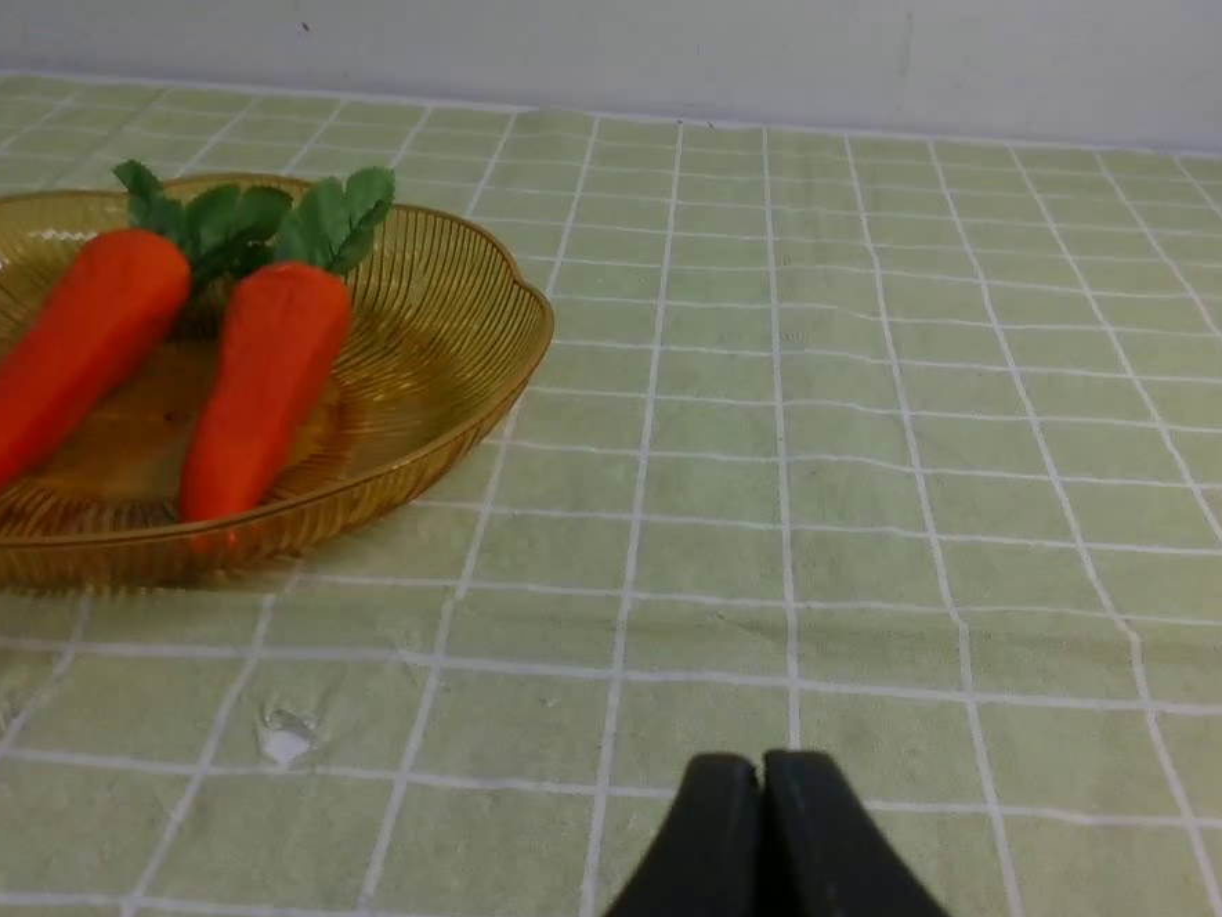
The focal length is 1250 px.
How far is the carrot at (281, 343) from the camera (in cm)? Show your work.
Actual size: about 3.6 cm
Edges: (222, 324), (334, 361)
Apparent size = sqrt((334 - 222)^2 + (361 - 324)^2) = 118 px
Distance = focal length * actual size / apparent size = 1250 * 3.6 / 118 = 38.1 cm
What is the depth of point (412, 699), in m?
0.324
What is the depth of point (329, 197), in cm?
46.8
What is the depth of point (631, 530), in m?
0.391
